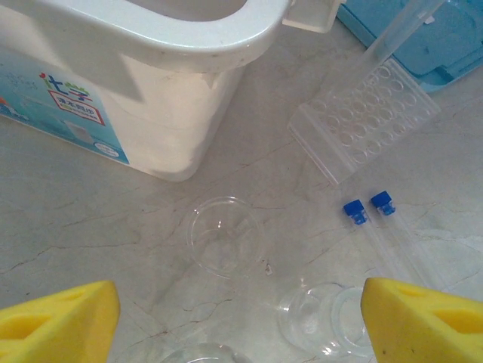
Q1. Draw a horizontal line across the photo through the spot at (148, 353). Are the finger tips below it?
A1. No.

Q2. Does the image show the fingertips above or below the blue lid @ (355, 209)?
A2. Below.

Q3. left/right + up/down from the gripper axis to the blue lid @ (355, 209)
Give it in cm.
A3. Right: 10 centimeters; down: 6 centimeters.

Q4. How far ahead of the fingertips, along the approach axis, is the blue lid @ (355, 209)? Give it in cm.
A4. 15 centimeters.

